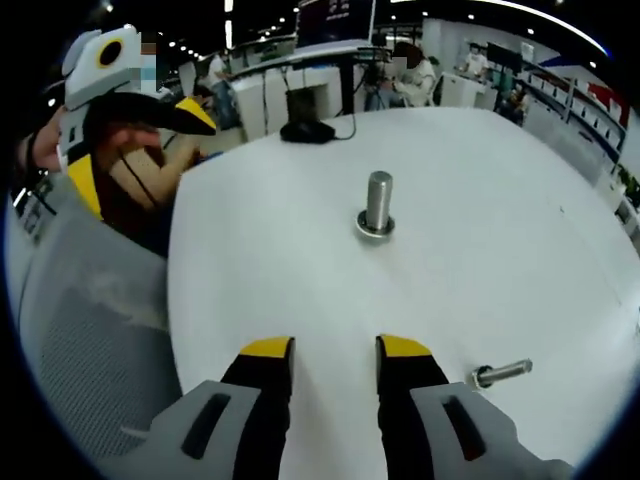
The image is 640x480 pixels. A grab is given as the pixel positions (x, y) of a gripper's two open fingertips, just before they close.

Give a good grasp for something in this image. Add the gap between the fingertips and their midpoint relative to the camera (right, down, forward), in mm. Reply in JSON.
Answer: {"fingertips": [[353, 202], [404, 206]], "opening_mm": 45, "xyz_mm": [44, -34, 179]}

